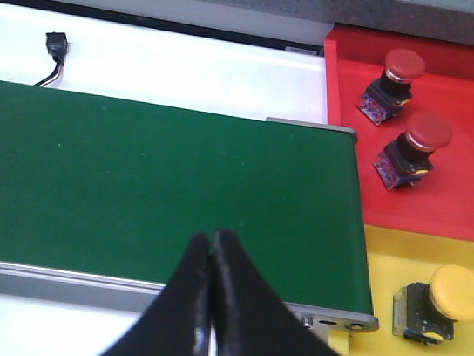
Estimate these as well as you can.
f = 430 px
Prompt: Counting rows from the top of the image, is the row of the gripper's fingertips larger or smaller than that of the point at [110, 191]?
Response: larger

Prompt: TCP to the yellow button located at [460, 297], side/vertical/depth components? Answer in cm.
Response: right by 15.8 centimetres, down by 11.8 centimetres and forward by 13.3 centimetres

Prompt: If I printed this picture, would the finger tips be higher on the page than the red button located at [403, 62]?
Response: no

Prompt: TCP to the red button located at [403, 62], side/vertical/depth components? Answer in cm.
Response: right by 17.8 centimetres, up by 0.3 centimetres and forward by 31.6 centimetres

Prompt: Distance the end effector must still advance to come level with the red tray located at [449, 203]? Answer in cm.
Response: 27.1 centimetres

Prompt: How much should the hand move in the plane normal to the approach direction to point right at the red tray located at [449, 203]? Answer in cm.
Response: right by 22.2 centimetres and down by 12.3 centimetres

